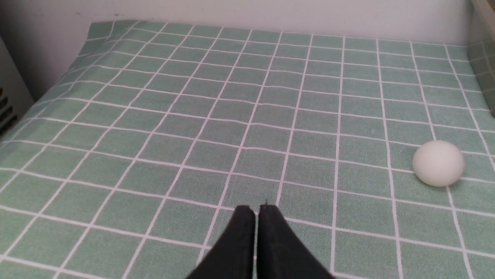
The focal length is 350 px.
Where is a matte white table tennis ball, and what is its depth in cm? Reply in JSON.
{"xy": [439, 164], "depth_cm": 28.1}
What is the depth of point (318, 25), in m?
0.503
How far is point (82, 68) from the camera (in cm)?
44.4
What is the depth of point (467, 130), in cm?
34.9
